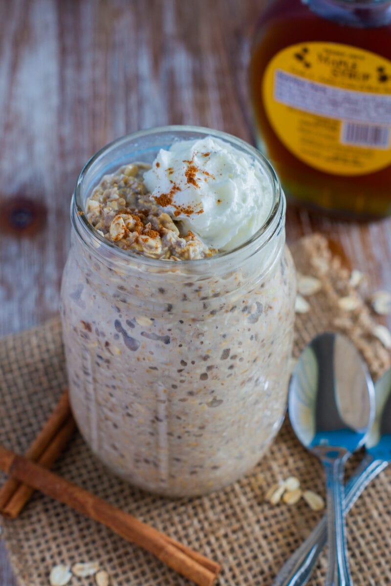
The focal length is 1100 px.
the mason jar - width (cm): 7.9
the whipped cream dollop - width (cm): 4.2
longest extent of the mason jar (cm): 12.8
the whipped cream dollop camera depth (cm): 36.7
